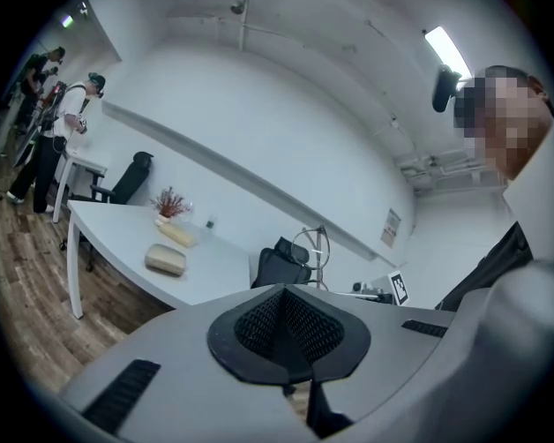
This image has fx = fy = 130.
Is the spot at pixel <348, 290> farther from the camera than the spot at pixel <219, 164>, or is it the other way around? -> The spot at pixel <348, 290>.
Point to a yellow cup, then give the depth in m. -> No yellow cup visible.
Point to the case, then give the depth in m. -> <166, 259>, 0.40 m
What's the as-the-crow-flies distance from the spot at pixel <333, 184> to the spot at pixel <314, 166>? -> 0.30 m.
